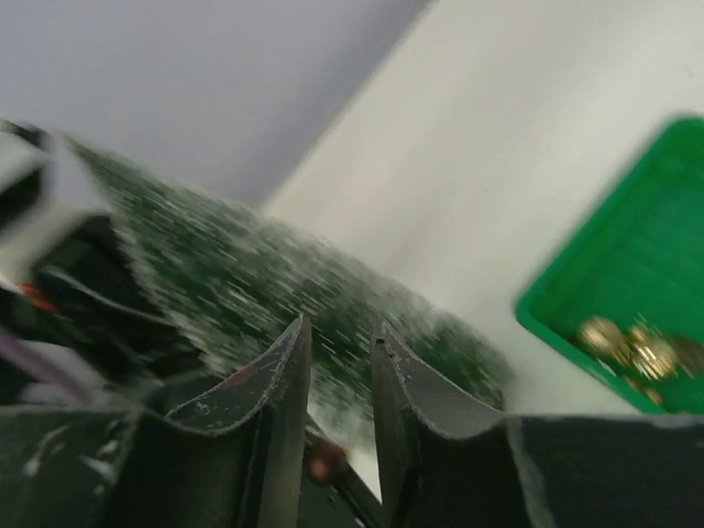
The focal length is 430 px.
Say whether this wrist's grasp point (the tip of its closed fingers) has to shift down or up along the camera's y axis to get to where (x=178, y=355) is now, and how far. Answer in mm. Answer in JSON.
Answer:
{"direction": "down", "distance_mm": 34}

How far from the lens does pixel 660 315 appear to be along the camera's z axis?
0.400 metres

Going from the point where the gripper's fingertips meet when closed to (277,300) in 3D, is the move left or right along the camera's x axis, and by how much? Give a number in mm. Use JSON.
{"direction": "left", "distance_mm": 32}

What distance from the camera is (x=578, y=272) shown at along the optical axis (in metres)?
0.431

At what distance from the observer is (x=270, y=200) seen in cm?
69.7

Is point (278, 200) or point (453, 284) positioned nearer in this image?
point (453, 284)

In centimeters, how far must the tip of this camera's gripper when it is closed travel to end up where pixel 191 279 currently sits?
8.5

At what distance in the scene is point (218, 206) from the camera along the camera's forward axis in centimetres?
20.4

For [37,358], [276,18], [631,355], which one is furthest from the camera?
[276,18]

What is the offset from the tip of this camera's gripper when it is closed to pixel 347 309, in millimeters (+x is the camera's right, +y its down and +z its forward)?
(1, 1, 73)

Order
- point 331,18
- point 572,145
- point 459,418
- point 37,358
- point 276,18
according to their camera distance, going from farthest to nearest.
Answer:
1. point 331,18
2. point 276,18
3. point 572,145
4. point 37,358
5. point 459,418

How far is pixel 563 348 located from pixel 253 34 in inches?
21.92

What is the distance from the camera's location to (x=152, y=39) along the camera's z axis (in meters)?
0.524

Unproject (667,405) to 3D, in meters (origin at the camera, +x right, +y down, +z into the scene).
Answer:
(0.276, 0.121, 0.373)

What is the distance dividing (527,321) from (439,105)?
1.149 ft

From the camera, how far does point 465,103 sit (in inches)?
23.01

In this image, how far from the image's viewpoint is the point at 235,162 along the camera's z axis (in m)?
0.689

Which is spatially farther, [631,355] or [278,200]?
[278,200]

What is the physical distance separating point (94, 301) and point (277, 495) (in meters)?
0.201

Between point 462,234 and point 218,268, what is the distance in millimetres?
381

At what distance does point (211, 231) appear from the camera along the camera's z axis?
19.7cm

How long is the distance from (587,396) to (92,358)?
0.412m

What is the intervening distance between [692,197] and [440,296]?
0.269 metres

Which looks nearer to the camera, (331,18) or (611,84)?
(611,84)

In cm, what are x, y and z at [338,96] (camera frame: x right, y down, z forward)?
(-2.4, -29.6, 74.3)

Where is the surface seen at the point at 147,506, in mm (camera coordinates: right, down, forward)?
(-16, 19, 34)

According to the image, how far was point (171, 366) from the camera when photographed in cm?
26.4
